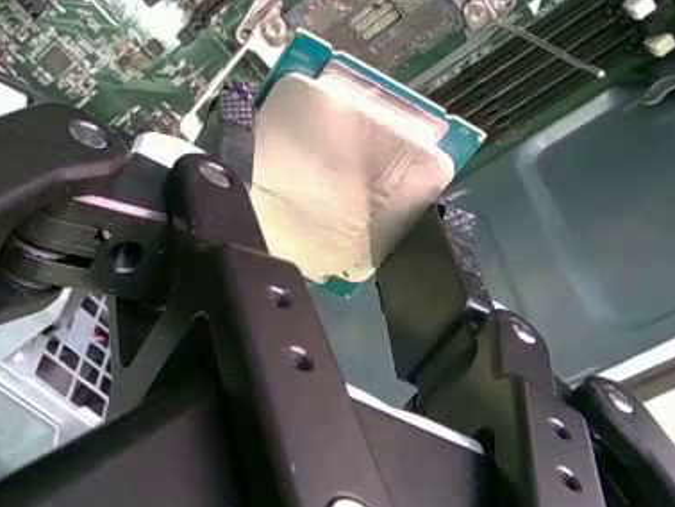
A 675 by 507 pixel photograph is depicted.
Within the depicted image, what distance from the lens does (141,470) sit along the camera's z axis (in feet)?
0.210

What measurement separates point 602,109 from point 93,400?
0.273 metres

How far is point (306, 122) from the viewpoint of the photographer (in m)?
0.139

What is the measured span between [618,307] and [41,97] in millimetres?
249

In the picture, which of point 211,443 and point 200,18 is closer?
point 211,443

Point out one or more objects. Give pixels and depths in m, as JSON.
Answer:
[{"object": "cpu", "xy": [345, 177], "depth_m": 0.147}, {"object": "thin lever", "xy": [547, 45], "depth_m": 0.309}]

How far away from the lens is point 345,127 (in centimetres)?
14.0

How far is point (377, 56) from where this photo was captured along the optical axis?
0.307m

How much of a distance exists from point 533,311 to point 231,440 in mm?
210

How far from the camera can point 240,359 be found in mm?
76

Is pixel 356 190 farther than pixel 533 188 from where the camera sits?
No

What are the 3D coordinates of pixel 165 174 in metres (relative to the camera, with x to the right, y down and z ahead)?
(-0.028, -0.013, 0.114)

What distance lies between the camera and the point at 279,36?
0.298 meters

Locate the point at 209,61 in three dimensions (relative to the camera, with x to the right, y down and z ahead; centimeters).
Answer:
(-5.6, -8.5, 30.8)

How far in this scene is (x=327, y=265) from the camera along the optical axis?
0.161 m

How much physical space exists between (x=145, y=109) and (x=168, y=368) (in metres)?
0.251

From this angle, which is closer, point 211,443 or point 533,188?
point 211,443

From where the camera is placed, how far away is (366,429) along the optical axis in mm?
86
